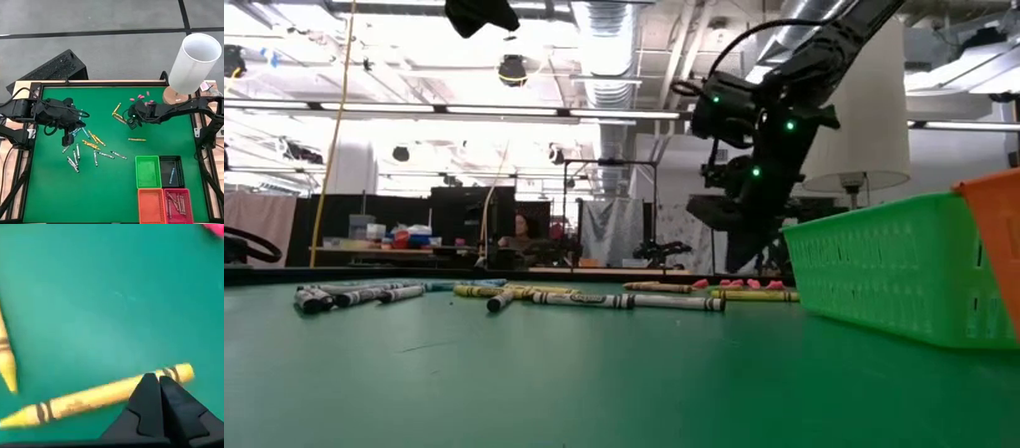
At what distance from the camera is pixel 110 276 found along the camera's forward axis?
171 millimetres

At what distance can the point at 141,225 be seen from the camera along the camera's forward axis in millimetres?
180

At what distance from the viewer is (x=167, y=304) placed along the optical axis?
165 mm

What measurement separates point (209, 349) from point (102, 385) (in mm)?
65

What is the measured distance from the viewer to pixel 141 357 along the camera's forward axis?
0.509 ft

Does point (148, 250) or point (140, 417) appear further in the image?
point (148, 250)

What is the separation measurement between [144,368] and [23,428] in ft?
0.23

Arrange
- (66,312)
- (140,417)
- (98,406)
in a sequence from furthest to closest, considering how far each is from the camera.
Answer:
(66,312), (98,406), (140,417)

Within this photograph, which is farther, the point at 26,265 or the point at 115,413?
the point at 26,265

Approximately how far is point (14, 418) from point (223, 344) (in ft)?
0.40

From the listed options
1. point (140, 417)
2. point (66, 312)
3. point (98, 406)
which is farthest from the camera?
point (66, 312)

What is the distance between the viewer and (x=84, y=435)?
142 millimetres

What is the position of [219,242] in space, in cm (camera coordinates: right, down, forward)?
(7.0, -6.1, 17.5)

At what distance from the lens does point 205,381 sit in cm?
15.1

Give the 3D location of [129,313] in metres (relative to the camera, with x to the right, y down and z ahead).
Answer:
(0.011, -0.013, 0.164)

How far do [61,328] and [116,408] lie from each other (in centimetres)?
5.5

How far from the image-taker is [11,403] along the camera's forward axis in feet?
0.49

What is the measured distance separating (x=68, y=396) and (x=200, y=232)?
0.429 ft

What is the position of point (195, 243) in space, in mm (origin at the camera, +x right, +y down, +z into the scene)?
(54, -59, 175)

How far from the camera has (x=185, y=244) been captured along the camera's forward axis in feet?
0.57

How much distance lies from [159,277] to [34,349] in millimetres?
86

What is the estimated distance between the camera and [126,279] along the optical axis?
0.17m

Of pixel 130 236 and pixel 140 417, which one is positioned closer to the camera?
pixel 140 417
